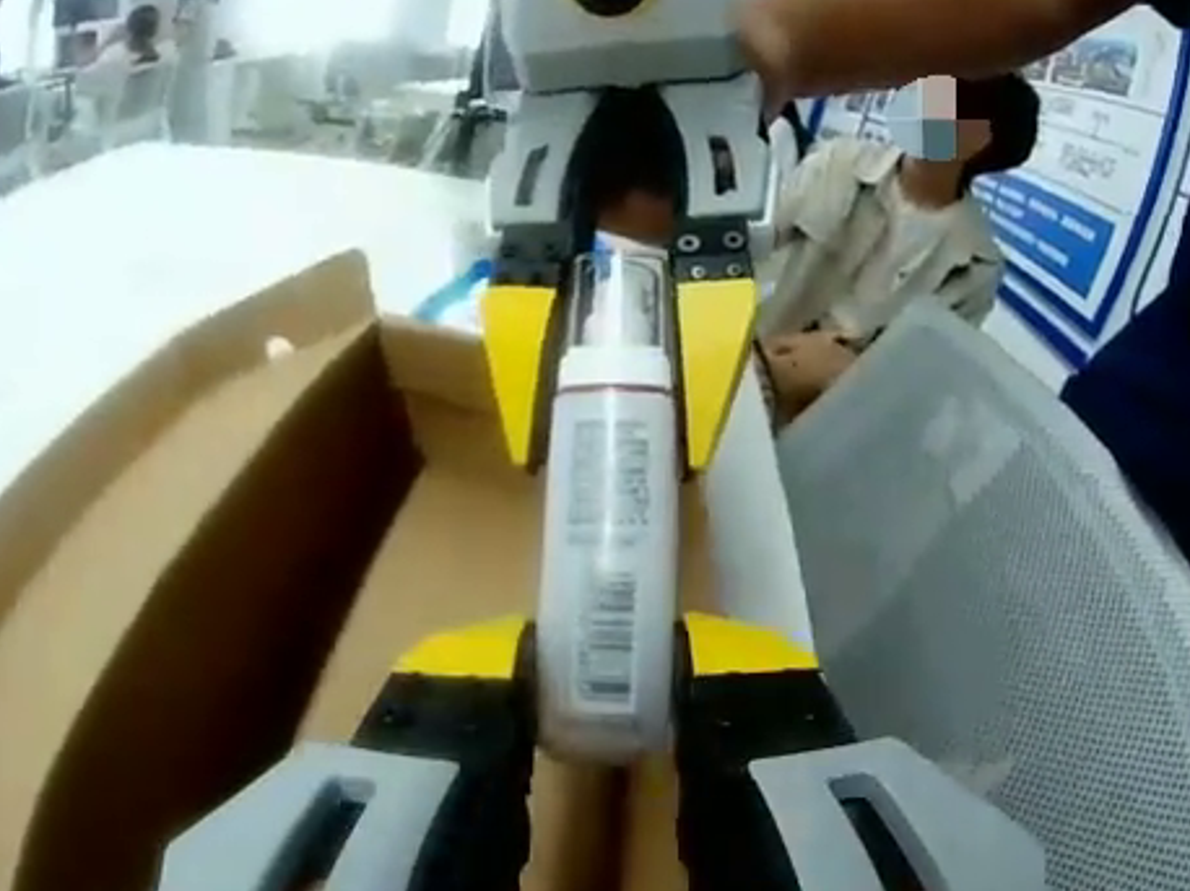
Which direction, right or left, gets the cardboard shoe box at <196, 590> over to the small white tube? right
The small white tube wider than 1 cm? Yep
